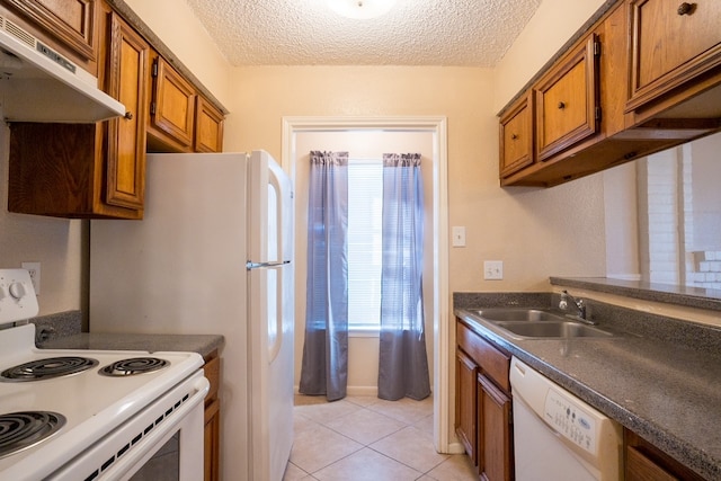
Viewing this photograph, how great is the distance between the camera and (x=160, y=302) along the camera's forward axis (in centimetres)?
144

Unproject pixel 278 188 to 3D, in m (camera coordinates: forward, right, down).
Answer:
(1.69, -0.41, -0.26)

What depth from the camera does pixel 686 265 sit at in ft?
7.82

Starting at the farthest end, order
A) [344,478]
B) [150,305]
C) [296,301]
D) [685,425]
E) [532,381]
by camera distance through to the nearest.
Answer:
1. [296,301]
2. [344,478]
3. [150,305]
4. [532,381]
5. [685,425]

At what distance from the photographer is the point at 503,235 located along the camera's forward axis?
2.13 meters

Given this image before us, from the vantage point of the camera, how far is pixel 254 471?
1.41m

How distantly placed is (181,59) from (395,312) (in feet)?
7.57

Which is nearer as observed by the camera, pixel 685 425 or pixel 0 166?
pixel 685 425

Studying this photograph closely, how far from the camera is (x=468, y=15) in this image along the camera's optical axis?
1695 mm

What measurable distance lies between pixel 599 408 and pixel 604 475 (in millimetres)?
146

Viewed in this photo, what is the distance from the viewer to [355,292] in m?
3.06

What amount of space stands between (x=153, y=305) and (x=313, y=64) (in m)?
1.68

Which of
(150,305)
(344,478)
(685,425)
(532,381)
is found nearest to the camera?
(685,425)

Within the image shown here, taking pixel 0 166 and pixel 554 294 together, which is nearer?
pixel 0 166

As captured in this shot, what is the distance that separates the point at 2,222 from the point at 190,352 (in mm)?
788

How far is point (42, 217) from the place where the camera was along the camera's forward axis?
4.25 ft

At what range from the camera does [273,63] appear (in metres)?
2.14

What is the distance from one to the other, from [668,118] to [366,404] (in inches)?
102

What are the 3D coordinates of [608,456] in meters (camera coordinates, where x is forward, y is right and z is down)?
(0.77, 0.57, 0.50)

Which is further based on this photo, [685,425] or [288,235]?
[288,235]

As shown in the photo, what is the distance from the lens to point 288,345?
190cm

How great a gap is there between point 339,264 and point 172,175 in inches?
65.2

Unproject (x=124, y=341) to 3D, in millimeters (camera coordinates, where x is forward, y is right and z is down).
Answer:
(1301, -919, 395)
